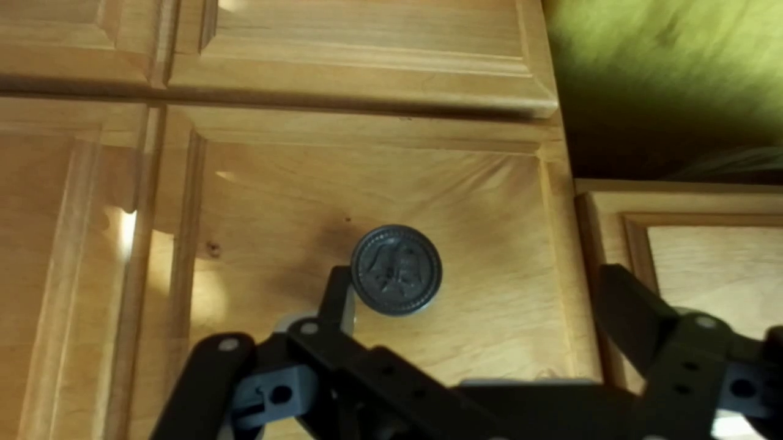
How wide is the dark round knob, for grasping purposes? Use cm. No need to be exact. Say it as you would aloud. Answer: Three centimetres.
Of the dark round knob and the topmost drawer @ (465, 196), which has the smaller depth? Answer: The dark round knob.
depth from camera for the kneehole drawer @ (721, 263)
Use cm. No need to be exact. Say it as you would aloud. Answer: Nineteen centimetres.
